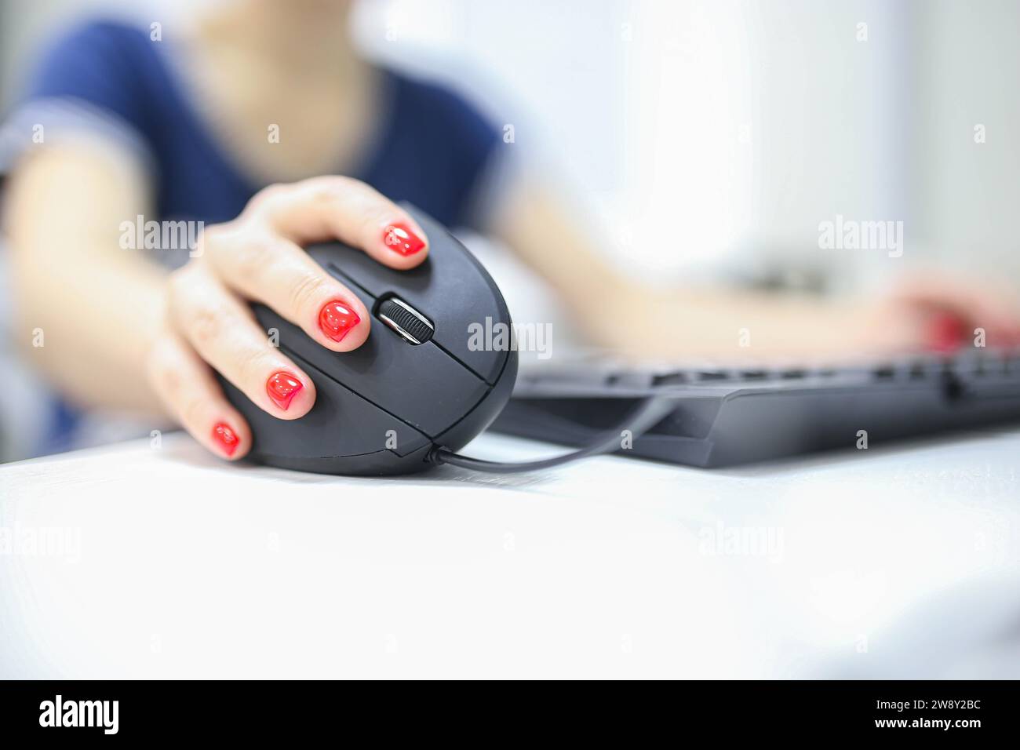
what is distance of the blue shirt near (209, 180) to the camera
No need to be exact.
Roughly 0.75 meters.
